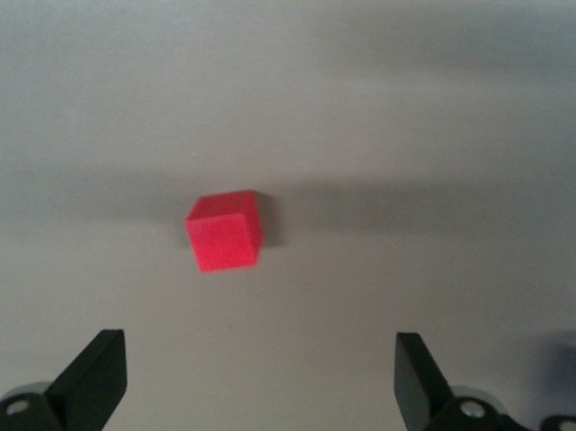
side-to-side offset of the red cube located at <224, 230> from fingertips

2.6 cm left

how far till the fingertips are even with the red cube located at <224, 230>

~9.0 cm

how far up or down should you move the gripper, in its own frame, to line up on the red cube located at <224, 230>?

3.1 cm up

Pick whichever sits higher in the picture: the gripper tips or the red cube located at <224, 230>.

the red cube located at <224, 230>

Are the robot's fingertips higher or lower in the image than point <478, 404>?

higher

